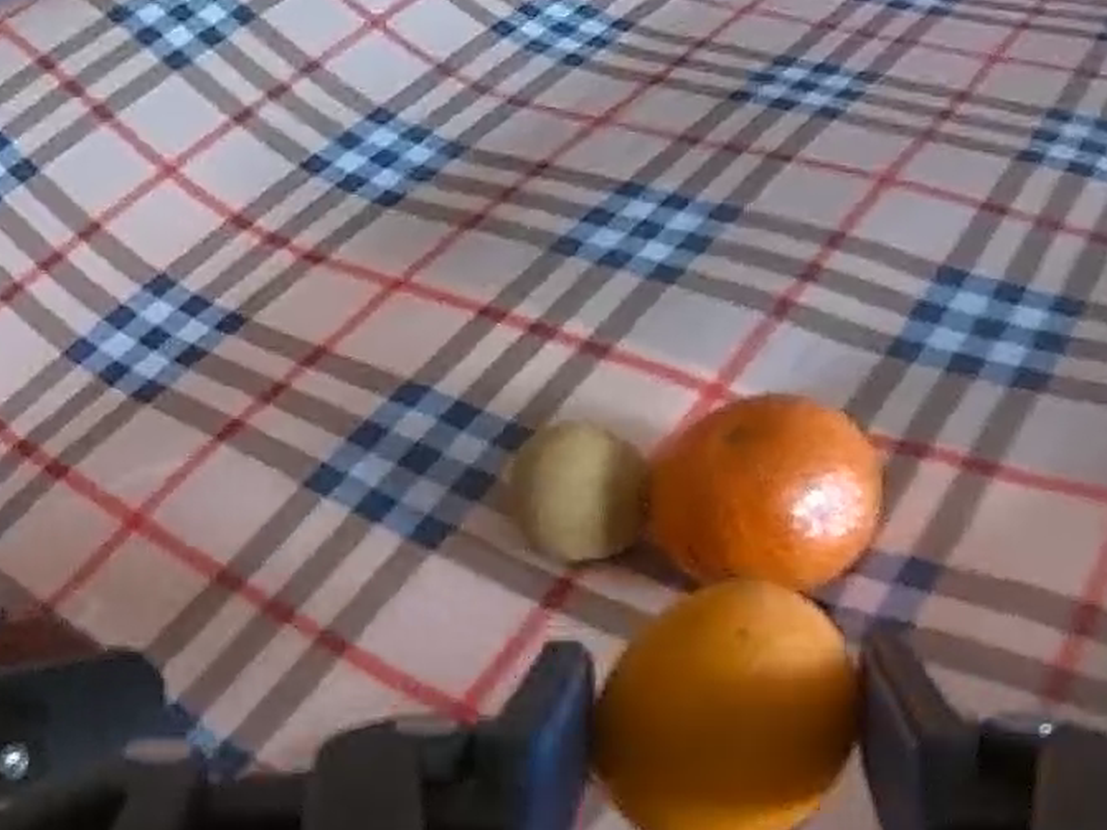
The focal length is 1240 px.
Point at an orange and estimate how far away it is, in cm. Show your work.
Pixel: (726, 720)
Edges: (630, 819), (829, 619)
Span in pixels = √((829 - 630)² + (819 - 619)²) = 282 px
True span ≈ 3.2 cm
Distance = focal length · true span / span in pixels = 1240 · 3.2 / 282 = 14.1 cm
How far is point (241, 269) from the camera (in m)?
0.338
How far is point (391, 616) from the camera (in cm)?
24.7
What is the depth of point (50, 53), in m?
0.360
